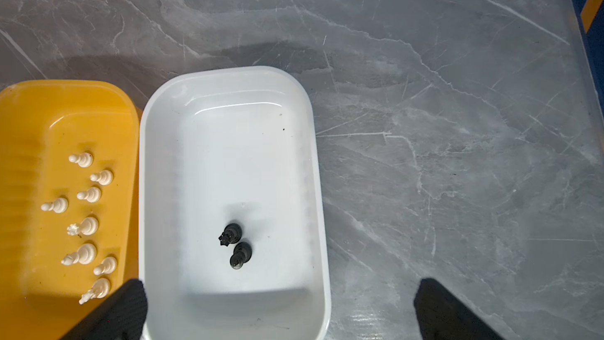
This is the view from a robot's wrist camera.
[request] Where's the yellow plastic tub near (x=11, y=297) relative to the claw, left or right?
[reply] left
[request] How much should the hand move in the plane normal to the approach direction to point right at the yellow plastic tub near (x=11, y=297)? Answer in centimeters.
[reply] It's 28.1 cm left and 19.2 cm down in the gripper's frame.
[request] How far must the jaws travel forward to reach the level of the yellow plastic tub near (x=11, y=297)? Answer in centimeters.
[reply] Around 13.1 cm forward.
